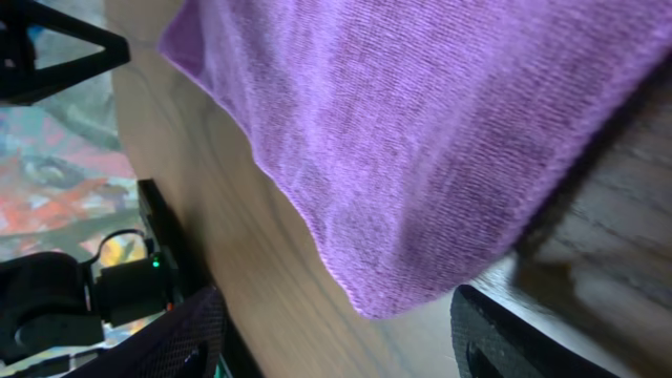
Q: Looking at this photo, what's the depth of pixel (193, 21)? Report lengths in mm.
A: Around 246 millimeters.
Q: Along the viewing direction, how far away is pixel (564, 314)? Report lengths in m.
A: Around 0.088 meters.
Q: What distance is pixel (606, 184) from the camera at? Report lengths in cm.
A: Around 7.6 centimeters.
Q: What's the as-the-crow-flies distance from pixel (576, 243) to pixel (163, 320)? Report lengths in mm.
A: Around 97 millimeters.
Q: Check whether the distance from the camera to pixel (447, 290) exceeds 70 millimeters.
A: Yep.
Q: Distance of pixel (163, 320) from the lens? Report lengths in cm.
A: Around 7.1 centimeters.
